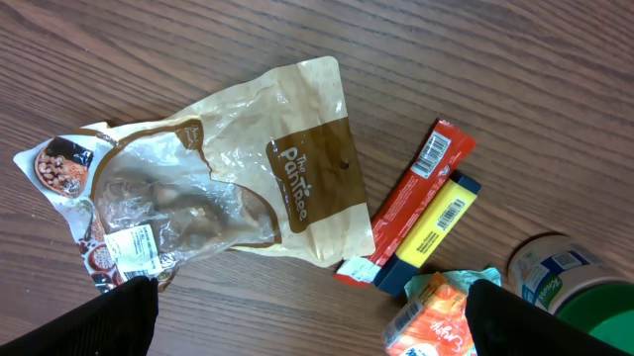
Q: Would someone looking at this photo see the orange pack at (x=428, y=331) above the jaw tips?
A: No
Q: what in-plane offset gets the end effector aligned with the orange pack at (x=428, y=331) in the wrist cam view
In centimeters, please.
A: Right: 8.8 cm, down: 14.3 cm
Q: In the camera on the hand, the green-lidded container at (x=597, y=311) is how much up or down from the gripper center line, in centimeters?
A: Down: 8.6 cm
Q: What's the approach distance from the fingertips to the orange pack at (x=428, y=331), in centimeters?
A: 10.5 cm
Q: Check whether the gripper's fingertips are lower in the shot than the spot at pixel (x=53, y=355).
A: No
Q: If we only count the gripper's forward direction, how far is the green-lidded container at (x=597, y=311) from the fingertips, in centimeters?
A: 7.4 cm
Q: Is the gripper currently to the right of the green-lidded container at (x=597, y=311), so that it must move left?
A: No
